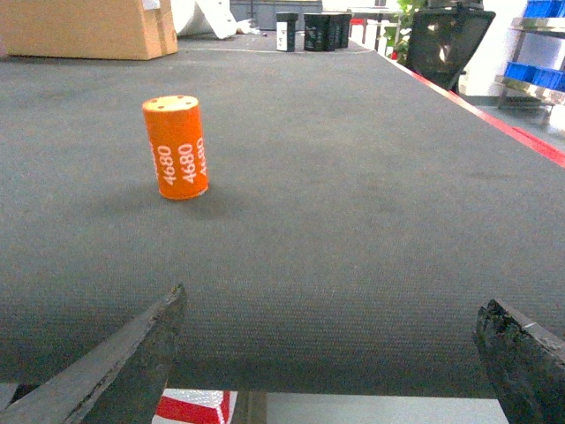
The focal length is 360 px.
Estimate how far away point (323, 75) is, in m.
0.924
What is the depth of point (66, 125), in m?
0.508
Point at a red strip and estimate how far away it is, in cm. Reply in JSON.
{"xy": [503, 124], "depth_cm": 55.6}
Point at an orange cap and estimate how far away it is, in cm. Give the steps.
Pixel: (177, 147)
Opposite edges: (169, 95), (184, 200)
Span in the image = √((184 - 169)² + (200 - 95)²) = 106 px
Actual span ≈ 9.2 cm
Depth = focal length × actual span / span in the image = 360 × 9.2 / 106 = 31.2 cm
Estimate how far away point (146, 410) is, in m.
0.081
